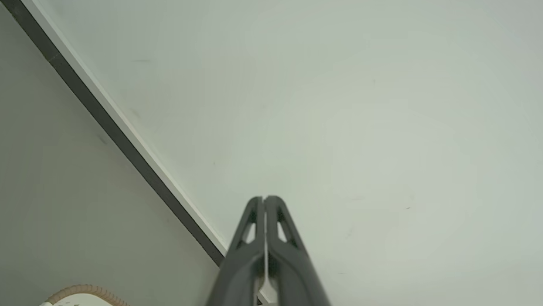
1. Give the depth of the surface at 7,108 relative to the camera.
49.9 cm
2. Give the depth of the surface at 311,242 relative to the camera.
83.3 cm
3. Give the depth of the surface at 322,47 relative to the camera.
59.1 cm
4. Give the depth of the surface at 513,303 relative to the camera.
90.7 cm
